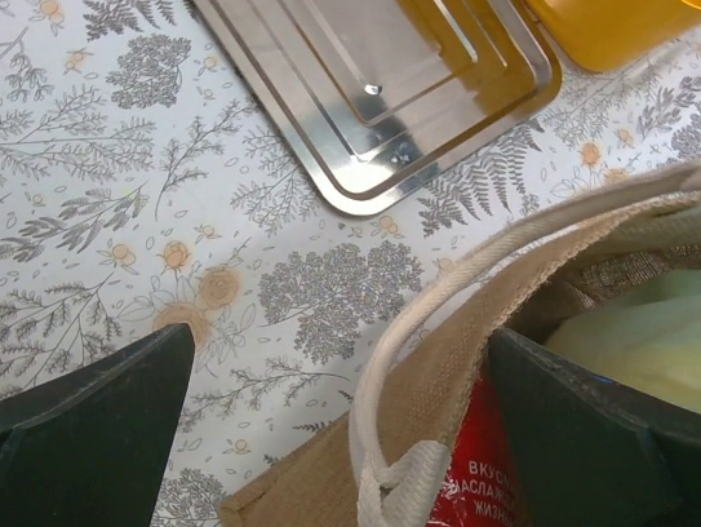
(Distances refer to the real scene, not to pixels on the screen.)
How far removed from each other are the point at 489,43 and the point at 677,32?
0.145 m

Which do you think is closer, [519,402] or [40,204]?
[519,402]

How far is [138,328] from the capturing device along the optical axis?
356 mm

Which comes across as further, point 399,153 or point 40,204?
point 399,153

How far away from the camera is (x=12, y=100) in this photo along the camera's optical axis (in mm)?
361

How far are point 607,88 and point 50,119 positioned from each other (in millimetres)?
483

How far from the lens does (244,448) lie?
0.360 meters

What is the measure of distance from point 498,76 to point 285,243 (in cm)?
24.7

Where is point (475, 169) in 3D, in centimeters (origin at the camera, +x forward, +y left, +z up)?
(43.9, -10.8, 8.0)

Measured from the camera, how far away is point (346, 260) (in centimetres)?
40.0

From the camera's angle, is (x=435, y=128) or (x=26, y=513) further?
(x=435, y=128)

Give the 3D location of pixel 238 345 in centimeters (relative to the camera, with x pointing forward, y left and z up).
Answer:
(37.0, 8.3, -6.0)

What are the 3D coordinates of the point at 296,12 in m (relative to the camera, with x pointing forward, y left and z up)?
(0.422, 0.045, 0.208)

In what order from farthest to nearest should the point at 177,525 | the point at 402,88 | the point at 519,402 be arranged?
1. the point at 402,88
2. the point at 177,525
3. the point at 519,402

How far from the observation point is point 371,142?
1.374 feet

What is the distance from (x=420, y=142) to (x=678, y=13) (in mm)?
207

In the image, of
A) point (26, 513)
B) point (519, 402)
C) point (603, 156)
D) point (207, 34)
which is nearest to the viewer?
point (26, 513)

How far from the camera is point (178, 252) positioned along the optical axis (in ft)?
1.218

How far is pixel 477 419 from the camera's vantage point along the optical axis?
29.2cm

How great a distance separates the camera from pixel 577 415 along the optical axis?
0.093 meters

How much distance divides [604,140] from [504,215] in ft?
0.440

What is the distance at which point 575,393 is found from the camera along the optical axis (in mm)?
94

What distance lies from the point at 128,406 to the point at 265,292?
10.88 inches
